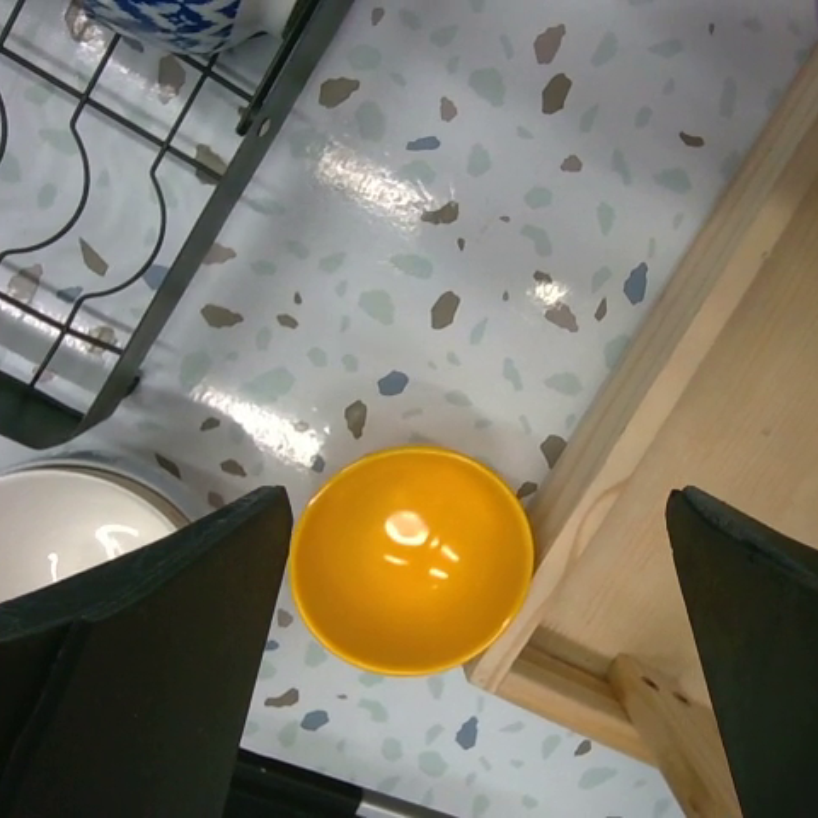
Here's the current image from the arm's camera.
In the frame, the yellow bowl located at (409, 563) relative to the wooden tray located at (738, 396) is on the left.
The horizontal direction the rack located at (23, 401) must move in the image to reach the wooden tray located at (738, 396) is right.
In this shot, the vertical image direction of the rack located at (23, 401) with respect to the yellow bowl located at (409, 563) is up.
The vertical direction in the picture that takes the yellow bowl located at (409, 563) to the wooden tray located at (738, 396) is up.
